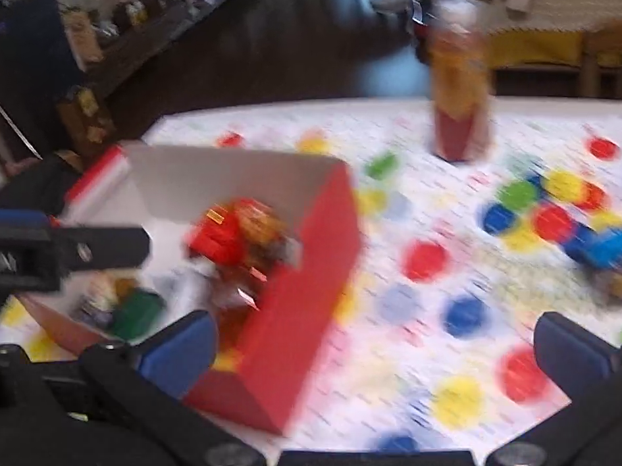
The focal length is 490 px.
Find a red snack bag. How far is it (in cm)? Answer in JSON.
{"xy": [237, 241], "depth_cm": 41.1}
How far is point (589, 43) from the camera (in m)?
0.835
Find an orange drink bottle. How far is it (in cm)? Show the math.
Position in the image: (458, 83)
Edge pixels: (430, 80), (490, 76)
Apparent size = √((490 − 430)² + (80 − 76)²) = 60 px
Real size ≈ 6.5 cm
Distance from the camera = focal length × real size / apparent size = 490 × 6.5 / 60 = 53.1 cm
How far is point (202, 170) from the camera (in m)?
0.480
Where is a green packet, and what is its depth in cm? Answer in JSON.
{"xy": [135, 313], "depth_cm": 42.6}
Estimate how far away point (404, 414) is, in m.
0.343
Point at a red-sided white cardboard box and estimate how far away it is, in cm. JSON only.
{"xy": [316, 228], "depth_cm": 36.8}
